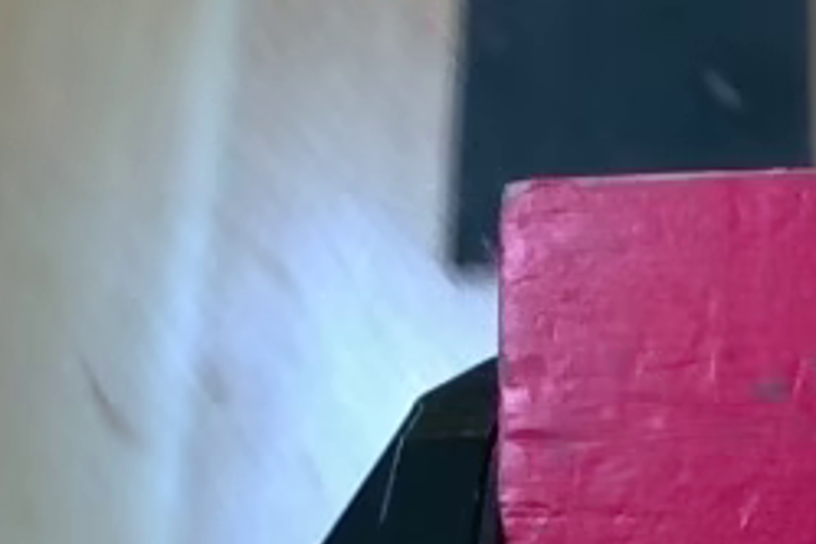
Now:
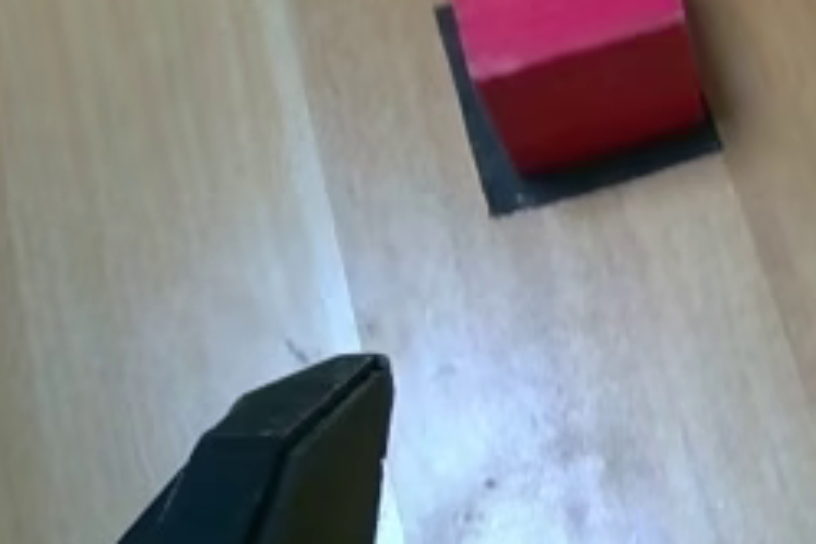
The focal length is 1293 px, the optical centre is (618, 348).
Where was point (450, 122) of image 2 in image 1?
[424, 103]
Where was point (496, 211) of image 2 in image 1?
[449, 256]
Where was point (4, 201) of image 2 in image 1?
out of view
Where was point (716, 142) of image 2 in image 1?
hidden
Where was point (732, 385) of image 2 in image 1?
out of view
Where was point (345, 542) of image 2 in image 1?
on the gripper
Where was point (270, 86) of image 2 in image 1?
out of view
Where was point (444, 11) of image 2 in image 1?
out of view
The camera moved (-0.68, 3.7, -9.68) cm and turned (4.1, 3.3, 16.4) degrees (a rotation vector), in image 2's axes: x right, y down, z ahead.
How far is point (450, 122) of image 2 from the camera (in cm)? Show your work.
In image 1: (424, 103)
Lens distortion: small
Without the rotation = (424, 103) rotated by (-4.1, -3.3, -16.4) degrees = (302, 269)
Parallax in x = 302 − 450 = -148 px
Pixels from centre = 302 − 618 = -316 px
Depth = (focal length × move right − pixels from centre × move ahead) / parallax = (1293 × (-0.68) − (-316) × (-9.68)) / (-148) = (-879.24 − 3058.88) / (-148) = -3938.12 / (-148) = 26.6 cm
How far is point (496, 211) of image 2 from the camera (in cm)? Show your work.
In image 1: (449, 256)
Lens distortion: small
Without the rotation = (449, 256) rotated by (-4.1, -3.3, -16.4) degrees = (368, 410)
Parallax in y = 410 − 211 = 199 px
Pixels from centre = 410 − 348 = 62 px
Depth = (focal length × move down − pixels from centre × move ahead) / parallax = (1293 × 3.7 − 62 × (-9.68)) / 199 = (4784.1 − (-600.16)) / 199 = 5384.26 / 199 = 27.1 cm
